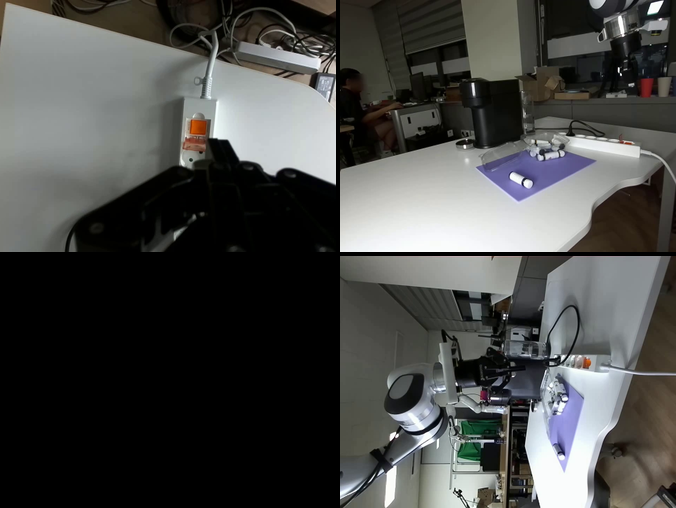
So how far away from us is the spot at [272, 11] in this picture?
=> 99.9 centimeters
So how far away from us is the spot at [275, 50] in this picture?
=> 95.6 centimeters
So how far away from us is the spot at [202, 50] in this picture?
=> 109.4 centimeters
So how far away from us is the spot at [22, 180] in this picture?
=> 45.8 centimeters
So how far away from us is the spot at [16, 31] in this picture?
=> 41.4 centimeters
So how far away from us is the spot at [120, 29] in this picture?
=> 115.9 centimeters
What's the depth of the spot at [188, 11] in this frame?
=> 109.4 centimeters
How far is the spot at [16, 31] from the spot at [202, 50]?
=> 80.2 centimeters
